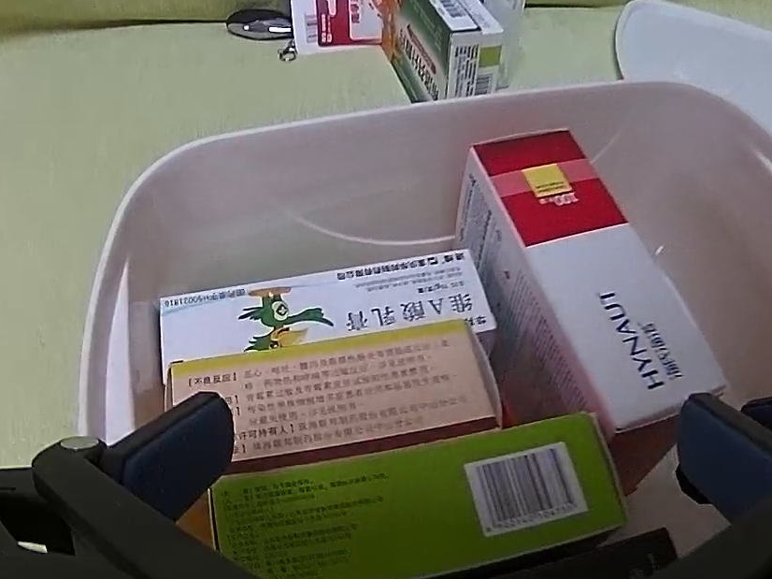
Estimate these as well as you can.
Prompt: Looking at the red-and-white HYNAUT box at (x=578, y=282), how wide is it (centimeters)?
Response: 6.2

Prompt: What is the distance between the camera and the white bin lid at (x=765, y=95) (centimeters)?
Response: 52.7

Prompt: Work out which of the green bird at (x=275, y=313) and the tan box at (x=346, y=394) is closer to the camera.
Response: tan box

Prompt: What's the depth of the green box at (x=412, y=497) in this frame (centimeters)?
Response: 19.0

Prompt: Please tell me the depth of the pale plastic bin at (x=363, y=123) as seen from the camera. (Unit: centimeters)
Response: 26.7

